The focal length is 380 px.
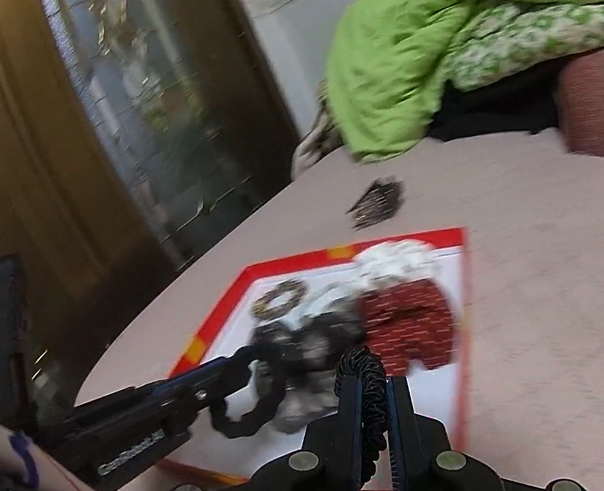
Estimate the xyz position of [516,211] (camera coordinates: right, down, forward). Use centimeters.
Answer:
(24.4, -4.5, 38.1)

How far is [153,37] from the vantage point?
2.980 ft

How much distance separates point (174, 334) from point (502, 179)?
48.8 cm

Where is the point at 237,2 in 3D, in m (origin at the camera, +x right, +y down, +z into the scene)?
(-0.244, -0.790, 1.031)

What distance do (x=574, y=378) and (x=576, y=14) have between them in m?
0.549

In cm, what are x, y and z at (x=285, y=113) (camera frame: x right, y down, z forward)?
(-6.6, -43.9, 120.4)

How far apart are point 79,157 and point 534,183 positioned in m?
0.961

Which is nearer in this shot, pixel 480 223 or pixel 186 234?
pixel 480 223

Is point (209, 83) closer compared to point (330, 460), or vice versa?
point (330, 460)

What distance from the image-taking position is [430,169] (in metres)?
0.564

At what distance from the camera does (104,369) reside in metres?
0.507

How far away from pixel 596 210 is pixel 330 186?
1.484ft

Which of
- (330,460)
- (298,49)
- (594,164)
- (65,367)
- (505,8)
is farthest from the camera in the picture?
(298,49)

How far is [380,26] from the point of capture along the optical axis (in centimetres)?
65.0

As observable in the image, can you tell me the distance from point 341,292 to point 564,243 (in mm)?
231

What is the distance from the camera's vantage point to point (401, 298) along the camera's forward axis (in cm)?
27.1

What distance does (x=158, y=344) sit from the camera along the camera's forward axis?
46.6cm

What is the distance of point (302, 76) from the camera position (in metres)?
1.198

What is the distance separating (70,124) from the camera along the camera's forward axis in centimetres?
78.5

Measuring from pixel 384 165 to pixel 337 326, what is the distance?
0.461 m

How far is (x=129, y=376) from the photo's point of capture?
0.437 meters

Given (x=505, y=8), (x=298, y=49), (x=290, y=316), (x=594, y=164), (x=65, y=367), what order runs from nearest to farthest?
(x=290, y=316)
(x=594, y=164)
(x=505, y=8)
(x=65, y=367)
(x=298, y=49)
